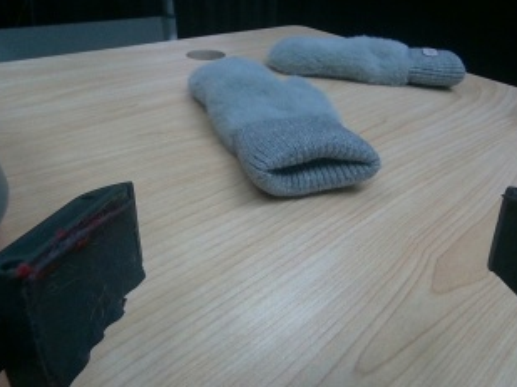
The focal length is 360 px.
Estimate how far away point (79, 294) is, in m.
0.07
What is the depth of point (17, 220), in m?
0.19
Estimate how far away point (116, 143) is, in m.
0.27
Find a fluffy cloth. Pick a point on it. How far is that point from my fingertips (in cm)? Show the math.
Where the fingertips would meet: at (312, 210), depth ≈ 11.4 cm
Fluffy cloth: at (375, 61), depth ≈ 40.7 cm
Forward = object depth − fingertip depth = 40.7 − 11.4 = 29.3 cm
Right of the fingertips ≈ 9.6 cm
Down from the fingertips ≈ -14.8 cm
Straight-line distance = √(forward² + right² + down²) = √(29.3² + 9.6² + (-14.8)²) = 34.2 cm
